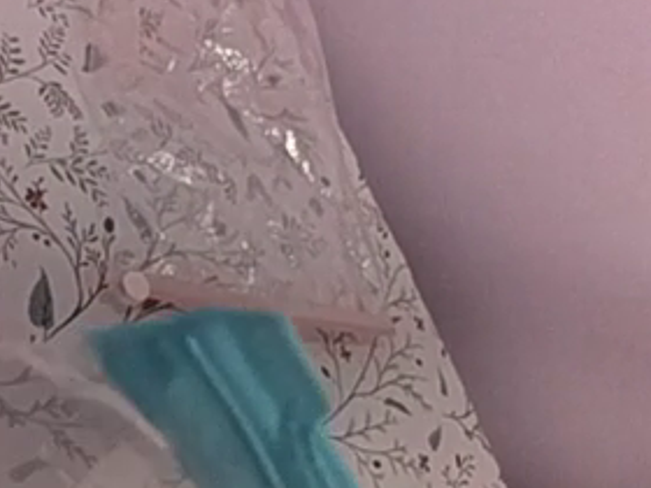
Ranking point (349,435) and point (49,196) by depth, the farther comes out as point (349,435).
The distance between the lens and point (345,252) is sixty-one centimetres.
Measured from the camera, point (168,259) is forty-five centimetres away.
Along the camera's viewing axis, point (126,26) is fifty-two centimetres out.
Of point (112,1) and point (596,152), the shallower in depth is point (112,1).
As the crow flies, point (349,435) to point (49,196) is twenty-five centimetres.
